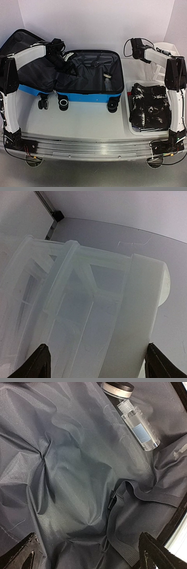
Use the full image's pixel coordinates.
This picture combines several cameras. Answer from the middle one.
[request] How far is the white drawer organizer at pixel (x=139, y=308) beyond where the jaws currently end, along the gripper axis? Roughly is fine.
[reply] 13 mm
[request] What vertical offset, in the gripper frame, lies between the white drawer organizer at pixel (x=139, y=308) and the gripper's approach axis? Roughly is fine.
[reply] up: 33 mm
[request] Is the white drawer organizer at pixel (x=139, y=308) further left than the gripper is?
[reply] no
